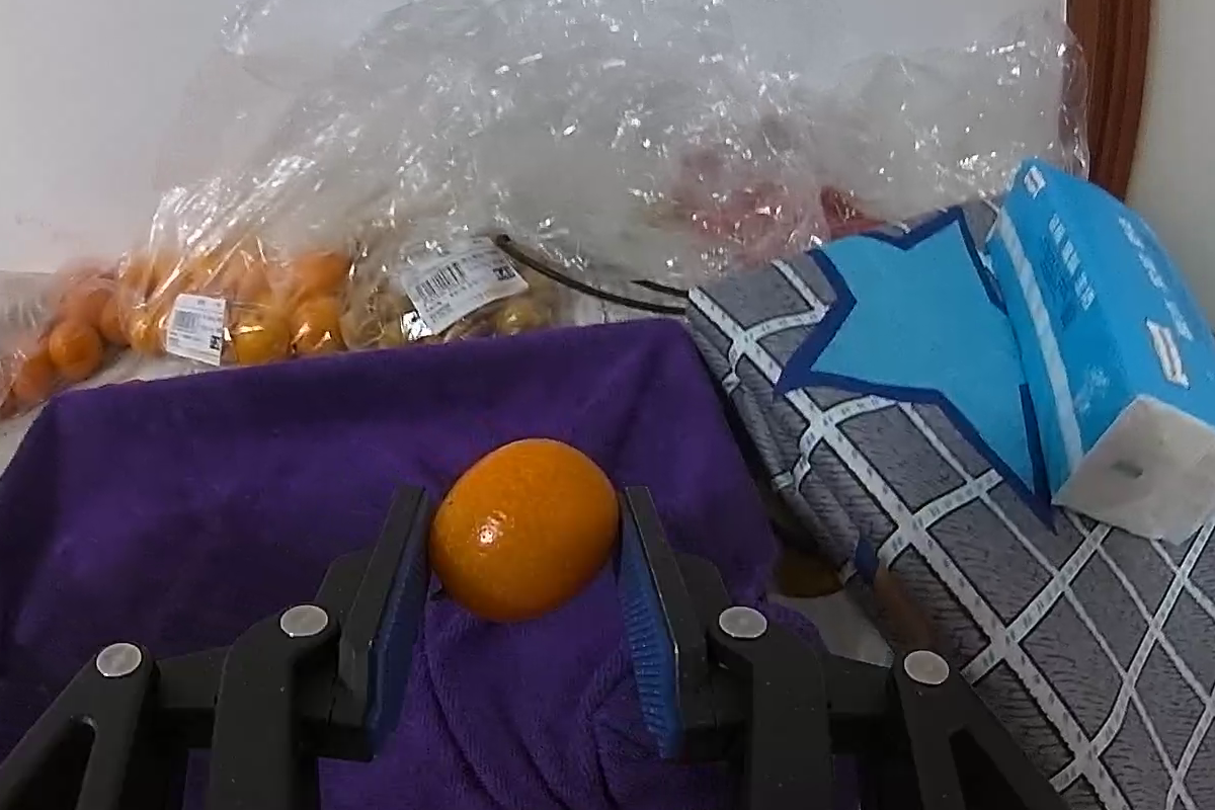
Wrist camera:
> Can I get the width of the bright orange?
about 0.035 meters
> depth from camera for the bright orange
about 0.100 meters
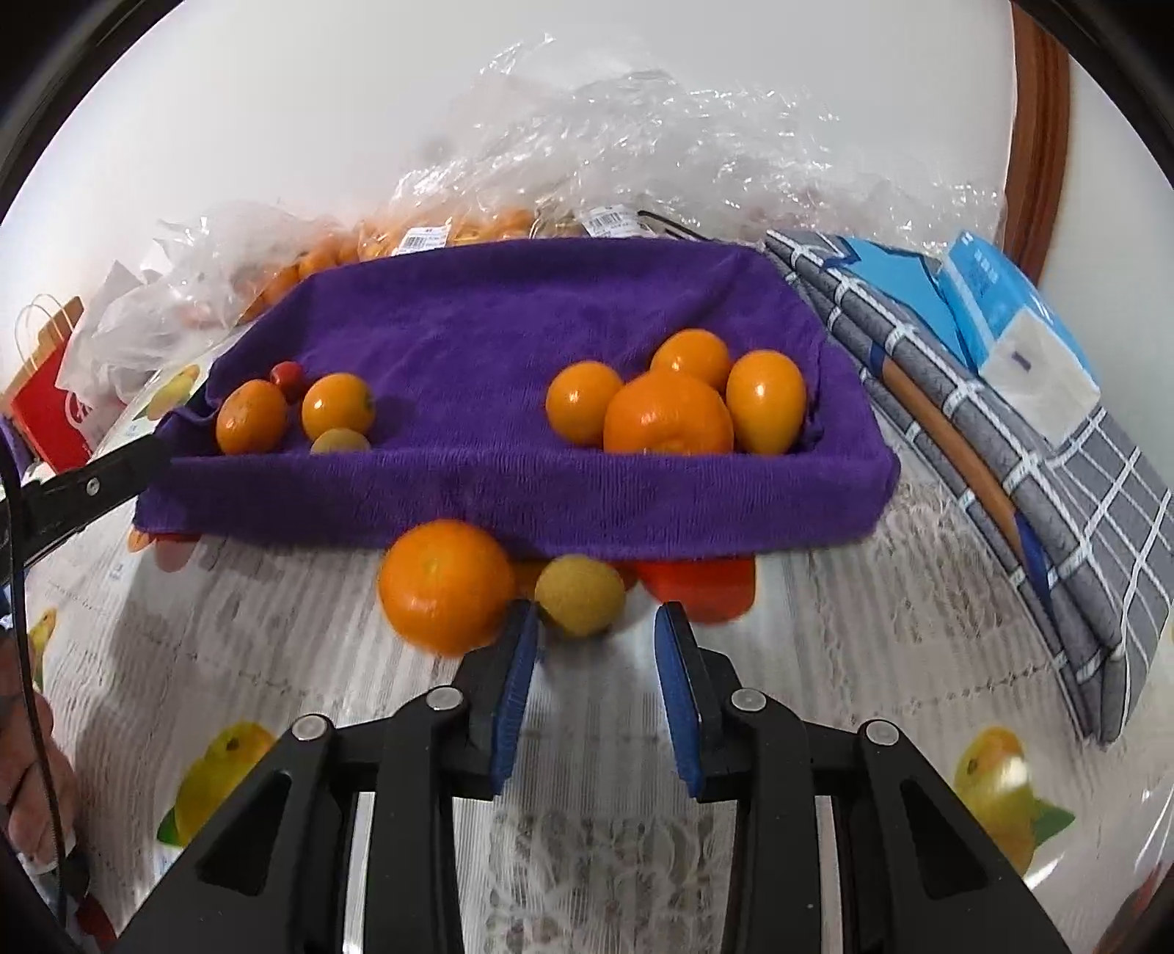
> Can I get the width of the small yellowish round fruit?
about 0.025 meters
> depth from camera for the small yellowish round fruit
about 0.116 meters
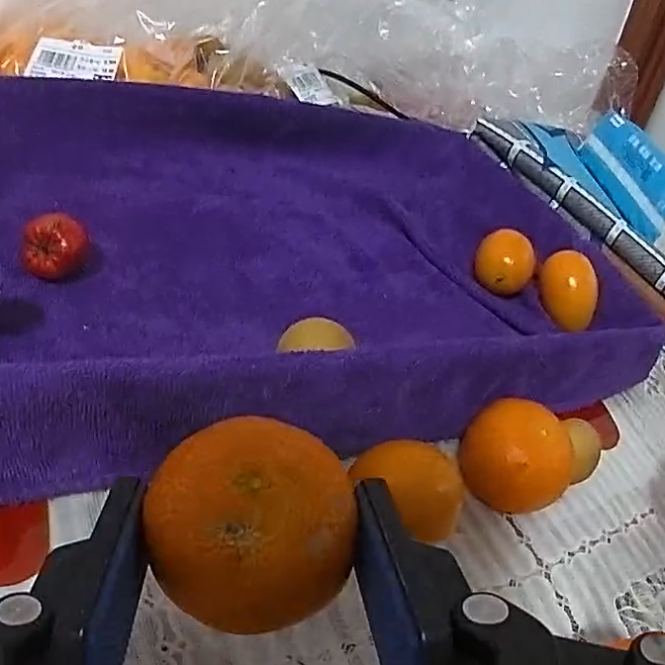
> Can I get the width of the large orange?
about 0.038 meters
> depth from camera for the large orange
about 0.099 meters
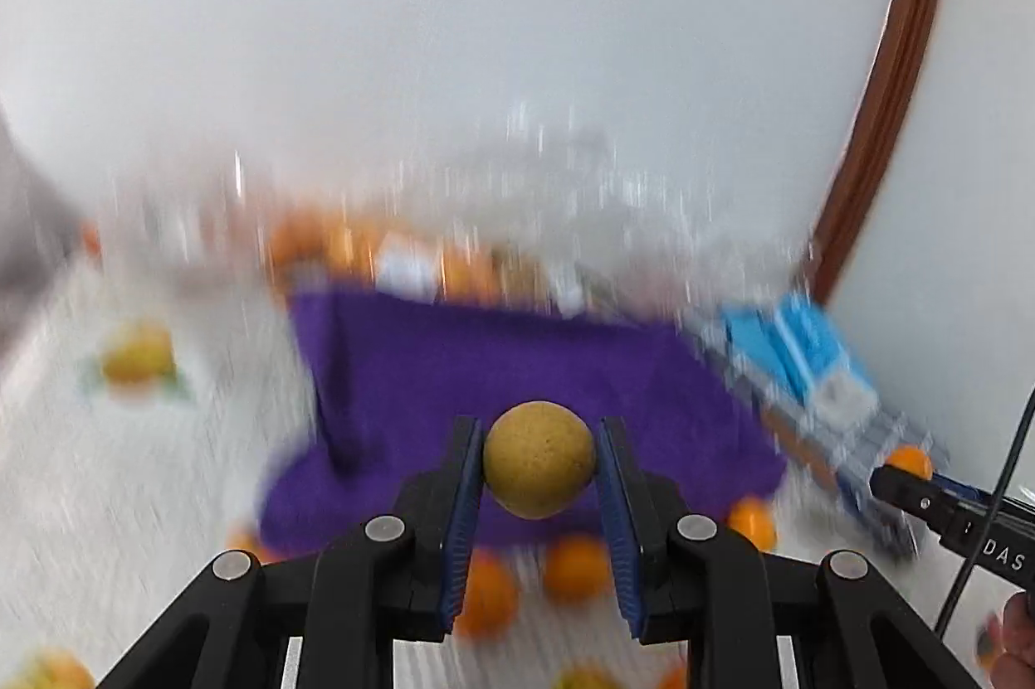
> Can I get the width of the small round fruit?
about 0.025 meters
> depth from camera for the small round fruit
about 0.107 meters
